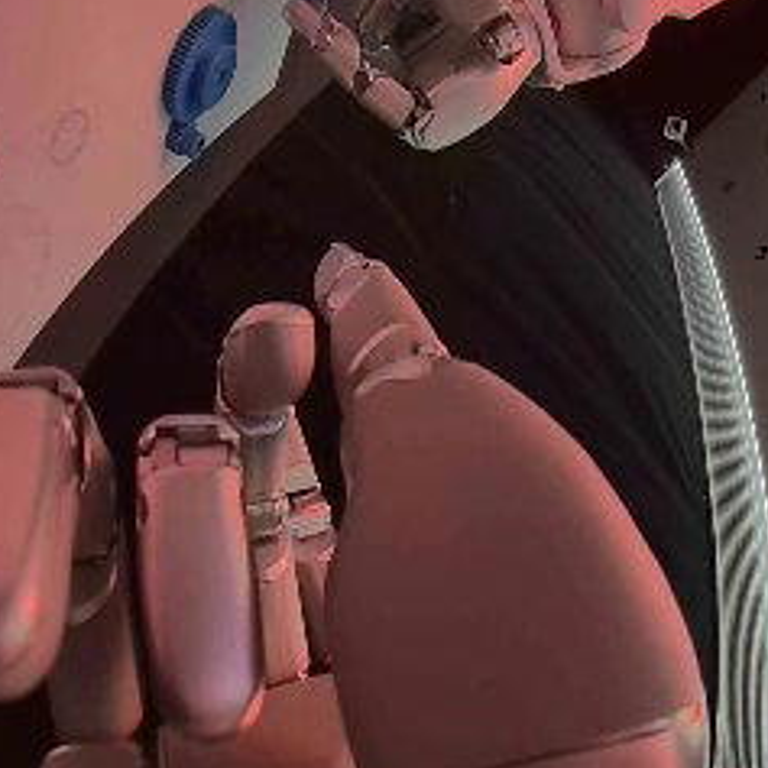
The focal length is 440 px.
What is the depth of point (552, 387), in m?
1.171
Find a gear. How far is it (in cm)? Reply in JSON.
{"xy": [199, 63], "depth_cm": 21.1}
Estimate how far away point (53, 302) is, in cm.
21.0
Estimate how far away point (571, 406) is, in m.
1.194
